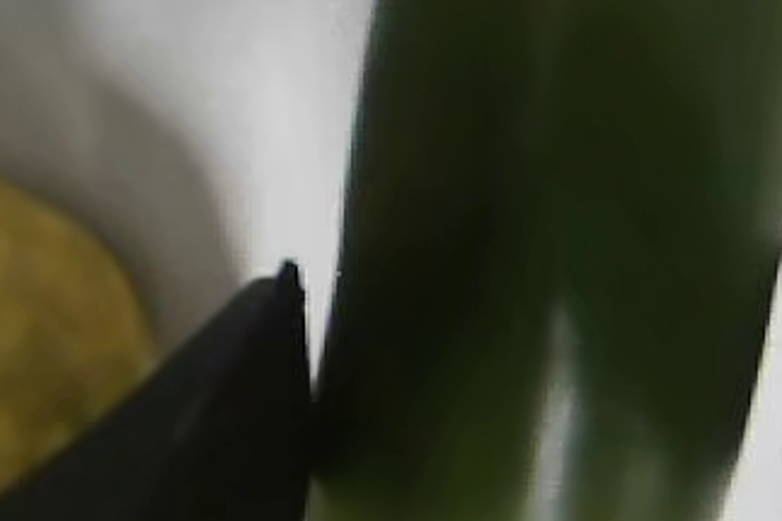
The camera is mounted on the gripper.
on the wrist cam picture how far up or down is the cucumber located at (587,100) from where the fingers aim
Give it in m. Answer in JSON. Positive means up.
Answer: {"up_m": 0.03}
